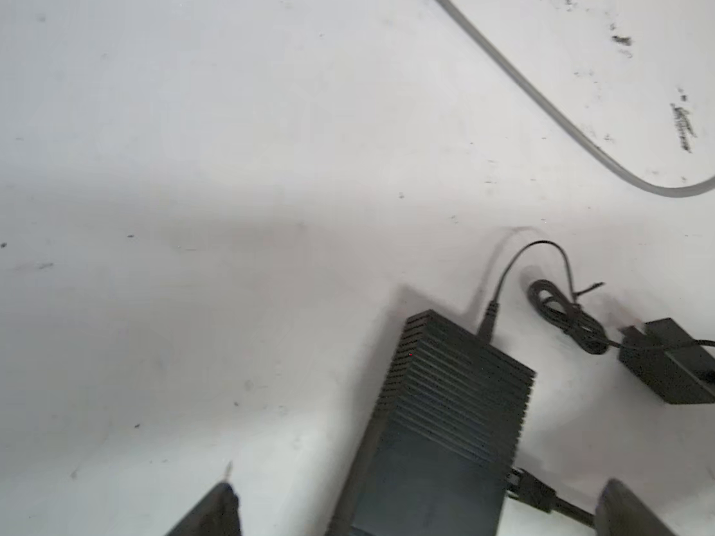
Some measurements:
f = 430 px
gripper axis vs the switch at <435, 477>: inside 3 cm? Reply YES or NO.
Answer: NO
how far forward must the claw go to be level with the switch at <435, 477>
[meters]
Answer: 0.063 m
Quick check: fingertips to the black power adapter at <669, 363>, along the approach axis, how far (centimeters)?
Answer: 14.0 cm
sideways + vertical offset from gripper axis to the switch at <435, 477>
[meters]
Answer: Right 0.011 m, down 0.074 m
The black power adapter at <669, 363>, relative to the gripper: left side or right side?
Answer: Right
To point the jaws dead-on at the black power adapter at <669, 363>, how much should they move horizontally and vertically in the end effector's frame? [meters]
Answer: Right 0.154 m, down 0.084 m
